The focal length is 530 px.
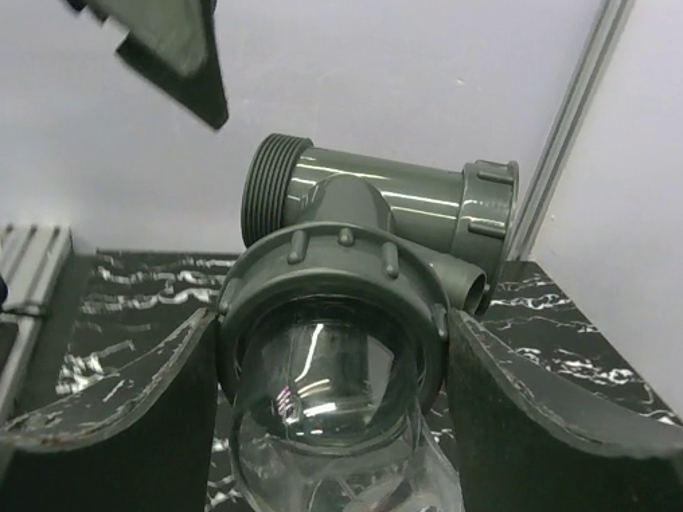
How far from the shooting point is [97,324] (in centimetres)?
59.9

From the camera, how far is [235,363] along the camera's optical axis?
13.5 centimetres

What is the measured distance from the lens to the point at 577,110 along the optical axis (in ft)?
2.594

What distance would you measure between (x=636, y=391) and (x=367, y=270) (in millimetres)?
677

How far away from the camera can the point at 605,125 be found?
75.9cm

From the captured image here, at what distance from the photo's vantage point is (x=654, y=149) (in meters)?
0.680

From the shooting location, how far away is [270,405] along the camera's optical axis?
0.415 ft

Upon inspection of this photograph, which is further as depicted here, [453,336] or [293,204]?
[293,204]

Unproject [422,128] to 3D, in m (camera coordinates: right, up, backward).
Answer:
(0.119, 0.188, -0.771)

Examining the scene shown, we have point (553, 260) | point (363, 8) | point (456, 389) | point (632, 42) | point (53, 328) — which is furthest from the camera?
point (553, 260)

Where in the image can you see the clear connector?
(339, 419)

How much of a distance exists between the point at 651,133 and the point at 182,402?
2.469 ft

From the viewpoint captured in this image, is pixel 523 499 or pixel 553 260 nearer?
pixel 523 499

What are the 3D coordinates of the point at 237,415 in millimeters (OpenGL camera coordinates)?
(-26, -39, -130)

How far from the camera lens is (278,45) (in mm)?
667

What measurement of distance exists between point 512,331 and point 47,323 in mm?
588

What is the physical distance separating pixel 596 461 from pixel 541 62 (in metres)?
0.805

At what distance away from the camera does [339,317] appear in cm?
12.9
